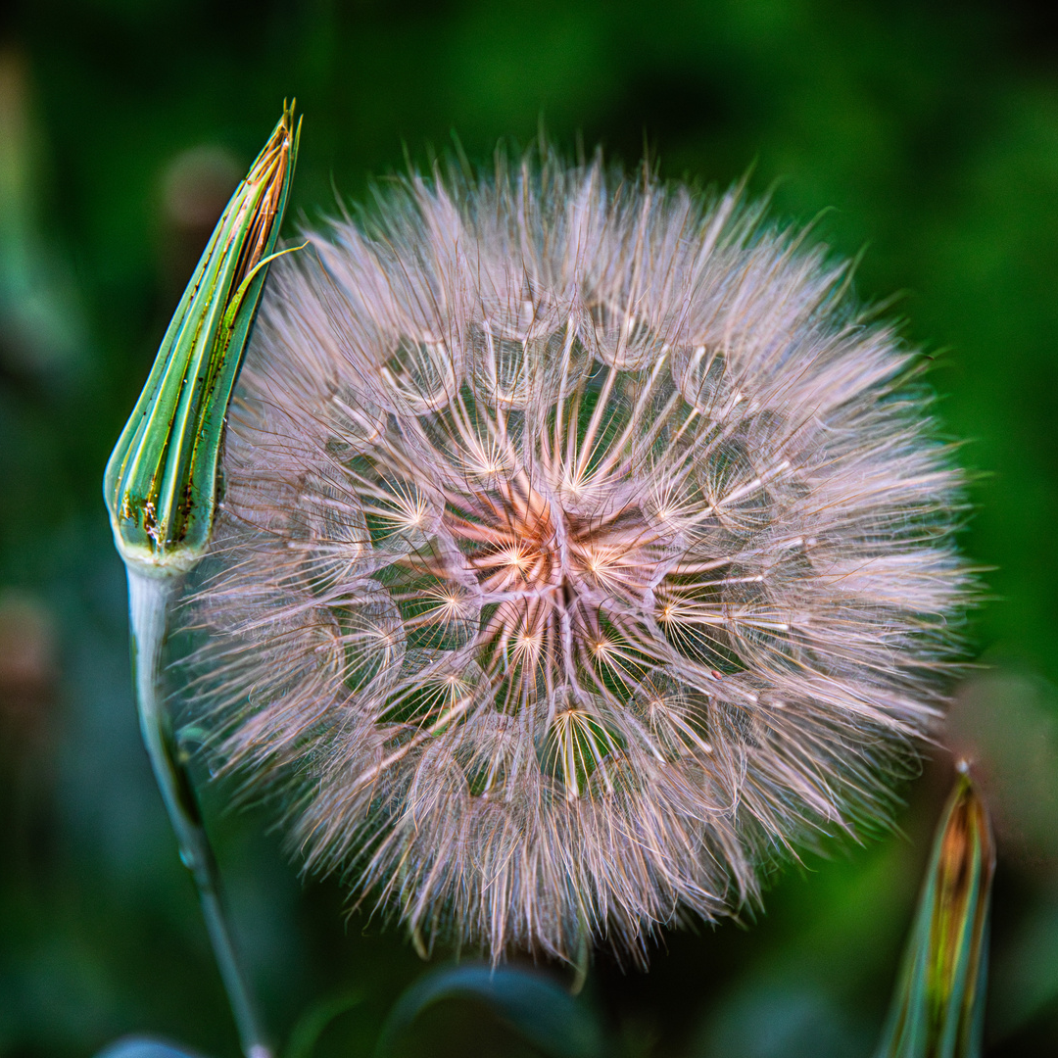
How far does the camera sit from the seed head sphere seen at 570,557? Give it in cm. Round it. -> 15 centimeters
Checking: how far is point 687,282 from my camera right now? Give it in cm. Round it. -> 15 centimeters
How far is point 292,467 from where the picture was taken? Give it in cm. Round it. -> 14 centimeters
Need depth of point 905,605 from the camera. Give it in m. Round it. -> 0.15 meters
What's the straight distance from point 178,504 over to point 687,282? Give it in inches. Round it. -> 2 inches
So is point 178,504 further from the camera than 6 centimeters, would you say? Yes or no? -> yes
